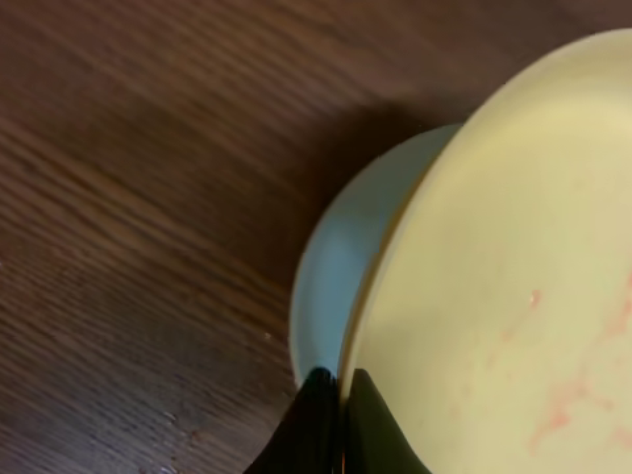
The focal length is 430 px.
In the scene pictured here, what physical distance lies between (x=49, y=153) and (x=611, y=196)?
0.223 m

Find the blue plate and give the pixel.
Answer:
[340, 265]

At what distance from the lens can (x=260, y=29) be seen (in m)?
0.209

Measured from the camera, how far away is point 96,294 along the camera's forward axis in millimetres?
199

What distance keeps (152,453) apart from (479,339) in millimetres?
166

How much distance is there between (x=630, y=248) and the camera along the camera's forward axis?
13.1 cm

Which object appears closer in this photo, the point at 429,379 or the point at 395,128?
the point at 429,379

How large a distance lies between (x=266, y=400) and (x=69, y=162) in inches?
5.64

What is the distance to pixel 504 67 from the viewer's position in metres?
0.226

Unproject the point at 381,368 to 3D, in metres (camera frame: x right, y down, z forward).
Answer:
(0.016, 0.032, 0.103)

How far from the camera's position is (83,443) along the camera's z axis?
0.198 m

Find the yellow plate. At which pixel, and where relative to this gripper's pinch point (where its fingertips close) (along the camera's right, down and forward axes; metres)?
(548, 265), offset (0.063, -0.026, 0.025)

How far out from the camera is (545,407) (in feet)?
0.418

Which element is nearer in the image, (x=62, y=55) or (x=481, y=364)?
(x=481, y=364)

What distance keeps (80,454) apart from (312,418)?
0.181m

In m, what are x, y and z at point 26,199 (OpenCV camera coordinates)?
(-0.128, -0.017, 0.196)

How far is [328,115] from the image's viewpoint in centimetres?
21.3

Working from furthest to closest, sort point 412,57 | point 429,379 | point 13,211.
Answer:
point 412,57 → point 13,211 → point 429,379

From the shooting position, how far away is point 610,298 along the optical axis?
13.0 centimetres
